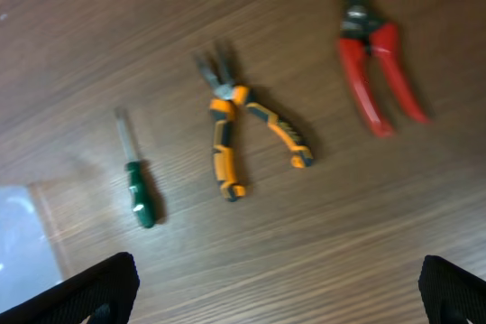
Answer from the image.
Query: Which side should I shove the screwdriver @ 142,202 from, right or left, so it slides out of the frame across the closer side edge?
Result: Right
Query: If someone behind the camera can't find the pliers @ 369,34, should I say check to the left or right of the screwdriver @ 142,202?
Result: Right
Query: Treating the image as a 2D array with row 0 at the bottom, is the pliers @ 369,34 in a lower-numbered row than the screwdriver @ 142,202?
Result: No
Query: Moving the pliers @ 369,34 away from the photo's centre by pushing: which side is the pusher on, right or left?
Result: Left
